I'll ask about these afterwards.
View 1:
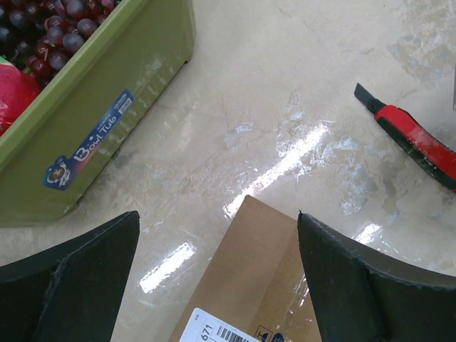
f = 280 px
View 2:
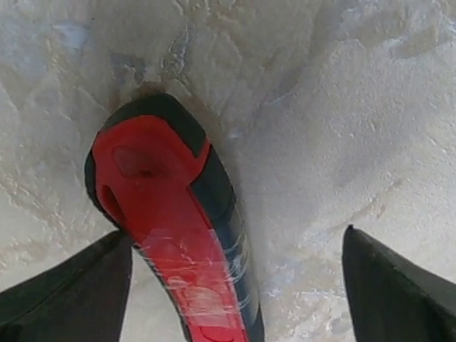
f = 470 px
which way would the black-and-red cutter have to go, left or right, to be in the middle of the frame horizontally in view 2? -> right
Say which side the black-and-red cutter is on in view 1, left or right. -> right
